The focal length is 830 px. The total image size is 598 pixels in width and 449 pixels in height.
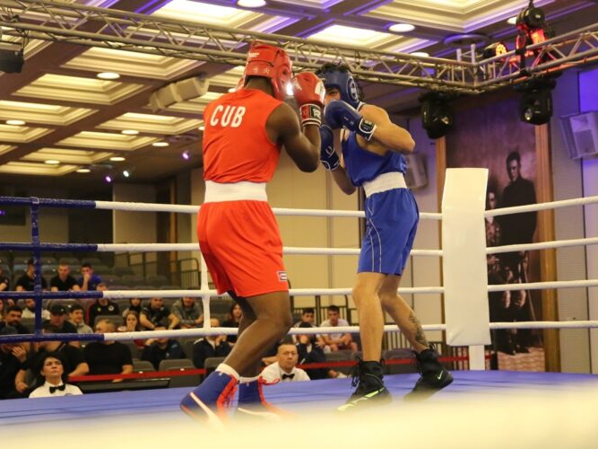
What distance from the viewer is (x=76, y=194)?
17.6 m

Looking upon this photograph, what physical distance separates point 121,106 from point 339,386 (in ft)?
24.5

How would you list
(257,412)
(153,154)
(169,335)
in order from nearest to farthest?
(257,412) < (169,335) < (153,154)

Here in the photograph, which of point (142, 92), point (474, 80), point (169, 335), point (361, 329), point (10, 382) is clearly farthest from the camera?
point (142, 92)

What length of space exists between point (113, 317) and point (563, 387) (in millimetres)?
4987

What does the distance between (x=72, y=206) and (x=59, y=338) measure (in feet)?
2.11

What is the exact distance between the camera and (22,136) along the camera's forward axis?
1246cm

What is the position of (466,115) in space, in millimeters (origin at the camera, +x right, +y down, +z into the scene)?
(2062, -1340, 10190)

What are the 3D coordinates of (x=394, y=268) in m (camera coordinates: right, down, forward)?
(0.37, 0.17, 3.17)

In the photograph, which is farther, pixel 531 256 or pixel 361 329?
pixel 531 256

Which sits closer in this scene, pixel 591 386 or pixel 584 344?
pixel 591 386

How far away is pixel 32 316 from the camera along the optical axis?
27.1 ft

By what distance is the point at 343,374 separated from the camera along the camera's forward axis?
7214 mm

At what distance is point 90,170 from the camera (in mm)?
15190

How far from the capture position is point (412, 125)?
11.1m

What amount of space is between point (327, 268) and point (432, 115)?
14.0 ft

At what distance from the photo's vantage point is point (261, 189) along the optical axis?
259 centimetres

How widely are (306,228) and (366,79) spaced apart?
15.8ft

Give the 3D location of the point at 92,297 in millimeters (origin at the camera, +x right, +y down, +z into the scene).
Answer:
(-924, 327, 3715)

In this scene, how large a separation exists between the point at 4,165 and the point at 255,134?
13.1m

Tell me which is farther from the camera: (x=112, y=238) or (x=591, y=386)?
(x=112, y=238)

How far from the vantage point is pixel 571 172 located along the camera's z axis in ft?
29.7

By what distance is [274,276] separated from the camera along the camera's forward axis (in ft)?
8.26
